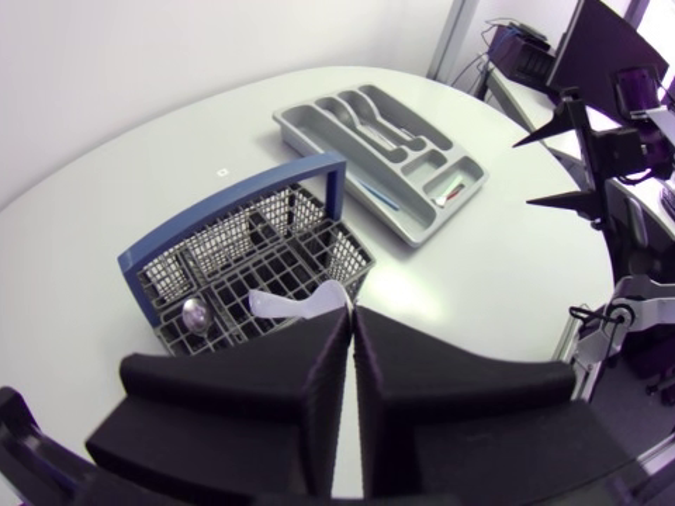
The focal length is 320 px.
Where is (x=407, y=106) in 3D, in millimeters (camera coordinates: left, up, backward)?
(-152, 325, -641)

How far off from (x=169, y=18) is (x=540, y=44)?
4.504 ft

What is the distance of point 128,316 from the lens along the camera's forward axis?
14.17 inches

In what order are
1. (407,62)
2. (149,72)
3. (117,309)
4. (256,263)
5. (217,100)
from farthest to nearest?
(407,62), (217,100), (149,72), (117,309), (256,263)

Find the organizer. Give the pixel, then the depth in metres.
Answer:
(287,118), 0.571 metres

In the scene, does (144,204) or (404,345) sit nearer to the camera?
(404,345)

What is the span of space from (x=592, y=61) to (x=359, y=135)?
3.498 feet

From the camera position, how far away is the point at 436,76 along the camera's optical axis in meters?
0.896

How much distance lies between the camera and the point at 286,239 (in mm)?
327

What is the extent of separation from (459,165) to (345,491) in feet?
1.986

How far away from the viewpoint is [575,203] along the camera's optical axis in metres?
0.267

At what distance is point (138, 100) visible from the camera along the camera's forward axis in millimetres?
535

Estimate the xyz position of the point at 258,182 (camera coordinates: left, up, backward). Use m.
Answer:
(0.060, 0.052, -0.229)

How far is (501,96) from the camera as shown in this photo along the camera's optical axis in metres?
1.102

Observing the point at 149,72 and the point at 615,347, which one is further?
the point at 149,72

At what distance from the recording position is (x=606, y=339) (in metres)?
0.325

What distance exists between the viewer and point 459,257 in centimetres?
49.7

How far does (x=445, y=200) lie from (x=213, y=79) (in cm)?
59.7
